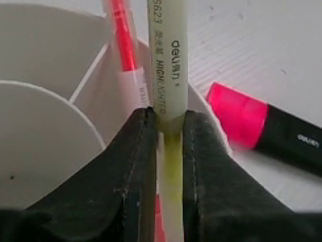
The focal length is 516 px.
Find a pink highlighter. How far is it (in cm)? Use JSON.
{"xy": [293, 138], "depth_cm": 27.2}
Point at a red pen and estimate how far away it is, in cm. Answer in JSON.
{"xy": [117, 13], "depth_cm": 17.8}
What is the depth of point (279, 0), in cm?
33.2
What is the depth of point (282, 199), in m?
0.272
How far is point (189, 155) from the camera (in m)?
0.105
